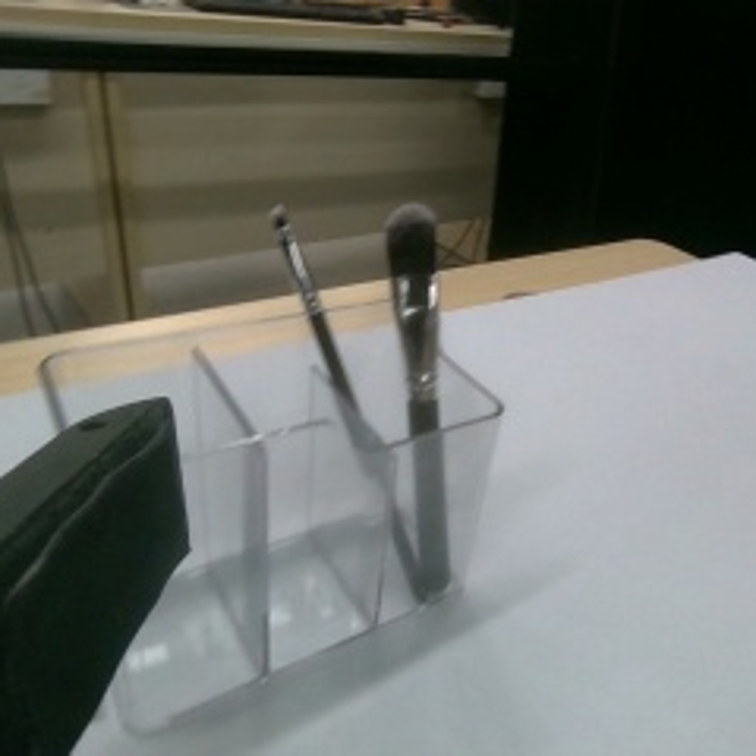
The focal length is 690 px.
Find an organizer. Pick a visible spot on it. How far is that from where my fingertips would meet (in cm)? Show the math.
Where the fingertips would meet: pixel (494, 423), depth ~ 11.4 cm
Organizer: pixel (329, 499), depth ~ 19.6 cm
Forward = object depth - fingertip depth = 19.6 - 11.4 = 8.2 cm
Right of the fingertips ~ -4.0 cm
Down from the fingertips ~ 2.7 cm
Distance = sqrt(forward**2 + right**2 + down**2) = sqrt(8.2**2 + (-4.0)**2 + 2.7**2) = 9.5 cm
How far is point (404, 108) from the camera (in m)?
1.670
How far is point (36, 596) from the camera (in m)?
0.060
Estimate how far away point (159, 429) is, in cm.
8.4
